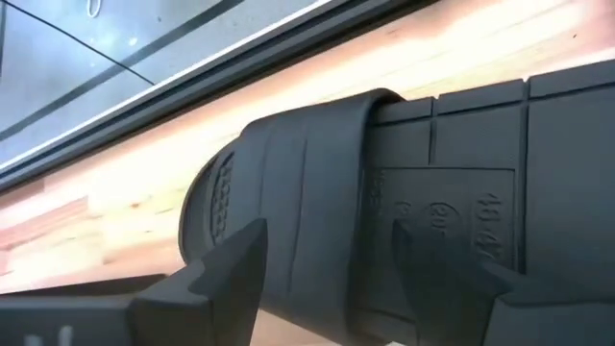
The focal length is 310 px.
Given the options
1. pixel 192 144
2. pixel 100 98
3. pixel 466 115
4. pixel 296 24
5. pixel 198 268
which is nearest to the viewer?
pixel 198 268

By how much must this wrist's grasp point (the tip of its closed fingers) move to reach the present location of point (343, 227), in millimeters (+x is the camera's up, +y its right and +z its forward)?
(-2, 4, 12)

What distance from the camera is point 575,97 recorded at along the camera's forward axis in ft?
0.323

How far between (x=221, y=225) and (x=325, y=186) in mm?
78

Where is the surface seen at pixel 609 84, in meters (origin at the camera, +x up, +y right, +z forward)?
(0.028, 0.093, 0.095)

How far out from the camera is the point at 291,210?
0.137m

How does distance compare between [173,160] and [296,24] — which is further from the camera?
[173,160]

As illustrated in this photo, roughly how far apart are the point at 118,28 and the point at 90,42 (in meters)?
0.257

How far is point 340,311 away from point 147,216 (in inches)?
8.46

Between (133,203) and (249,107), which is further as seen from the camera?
(133,203)

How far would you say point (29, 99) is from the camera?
2166 millimetres

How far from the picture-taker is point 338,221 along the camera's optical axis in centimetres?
12.3

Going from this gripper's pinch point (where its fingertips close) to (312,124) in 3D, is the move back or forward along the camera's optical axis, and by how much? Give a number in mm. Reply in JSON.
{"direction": "forward", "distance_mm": 30}

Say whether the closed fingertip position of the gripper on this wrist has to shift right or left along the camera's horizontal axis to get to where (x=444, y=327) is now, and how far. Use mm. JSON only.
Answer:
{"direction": "right", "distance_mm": 23}

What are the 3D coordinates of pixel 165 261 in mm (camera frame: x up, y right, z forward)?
(-70, -113, 251)

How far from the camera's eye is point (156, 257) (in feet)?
0.842

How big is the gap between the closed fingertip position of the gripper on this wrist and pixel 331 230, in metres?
0.015

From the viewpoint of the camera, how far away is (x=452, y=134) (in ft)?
0.374

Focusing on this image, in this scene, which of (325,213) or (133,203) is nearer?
(325,213)

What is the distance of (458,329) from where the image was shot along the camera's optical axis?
2.77 inches

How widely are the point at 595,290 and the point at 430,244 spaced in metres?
0.052

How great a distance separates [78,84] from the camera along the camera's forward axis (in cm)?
195.9

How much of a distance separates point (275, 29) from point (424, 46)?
0.346 feet

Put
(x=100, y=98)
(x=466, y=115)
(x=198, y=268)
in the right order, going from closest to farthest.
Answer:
(x=198, y=268)
(x=466, y=115)
(x=100, y=98)

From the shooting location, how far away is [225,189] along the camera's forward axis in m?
0.180

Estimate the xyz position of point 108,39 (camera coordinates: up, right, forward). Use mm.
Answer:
(832, -1220, 1906)
